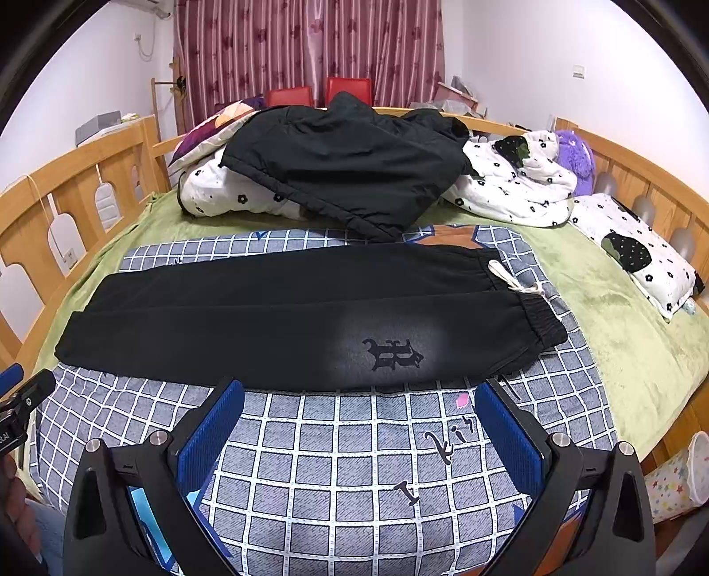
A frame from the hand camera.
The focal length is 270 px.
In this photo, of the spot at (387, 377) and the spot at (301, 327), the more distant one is the spot at (301, 327).
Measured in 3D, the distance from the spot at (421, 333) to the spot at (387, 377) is 85 millimeters.
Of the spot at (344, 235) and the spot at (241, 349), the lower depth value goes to the spot at (241, 349).
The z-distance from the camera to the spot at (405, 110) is 857 millimeters.
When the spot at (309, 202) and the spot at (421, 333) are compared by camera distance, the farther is the spot at (309, 202).
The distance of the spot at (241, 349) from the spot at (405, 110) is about 1018 millimeters.
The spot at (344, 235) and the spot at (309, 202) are 102 millimeters apart.
